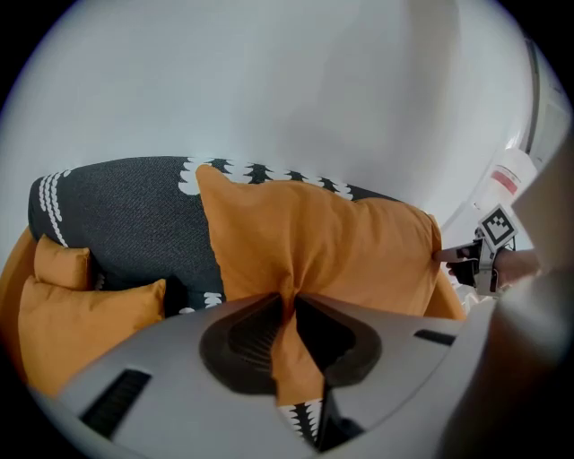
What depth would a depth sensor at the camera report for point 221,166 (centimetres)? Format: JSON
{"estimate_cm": 18}
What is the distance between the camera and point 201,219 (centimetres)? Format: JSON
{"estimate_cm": 18}
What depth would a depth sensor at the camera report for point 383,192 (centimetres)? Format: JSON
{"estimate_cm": 30}
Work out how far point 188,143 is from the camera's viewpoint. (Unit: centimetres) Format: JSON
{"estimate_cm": 17}
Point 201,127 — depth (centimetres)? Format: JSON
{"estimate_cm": 16}
